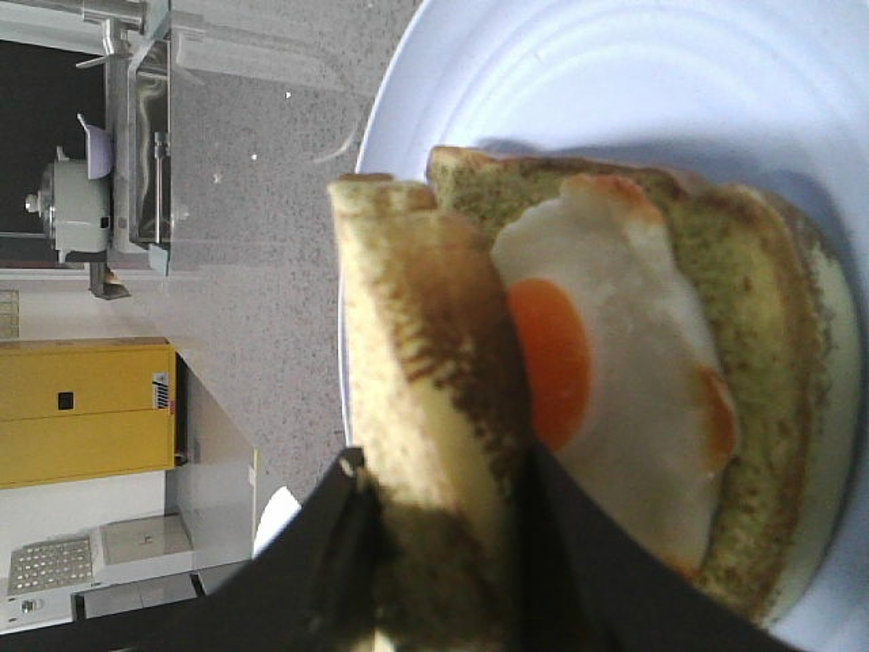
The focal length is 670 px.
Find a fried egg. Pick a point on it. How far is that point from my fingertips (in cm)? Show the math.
Where the fingertips would meet: at (447, 493), depth: about 11.7 cm
Fried egg: at (611, 368), depth: about 13.0 cm
Forward = object depth - fingertip depth = 13.0 - 11.7 = 1.3 cm
Right of the fingertips: about 3.2 cm
Down from the fingertips: about -2.1 cm
Total distance = sqrt(forward^2 + right^2 + down^2) = sqrt(1.3^2 + 3.2^2 + (-2.1)^2) = 4.0 cm
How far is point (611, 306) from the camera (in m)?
0.13
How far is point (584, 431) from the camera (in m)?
0.13
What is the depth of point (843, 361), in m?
0.12
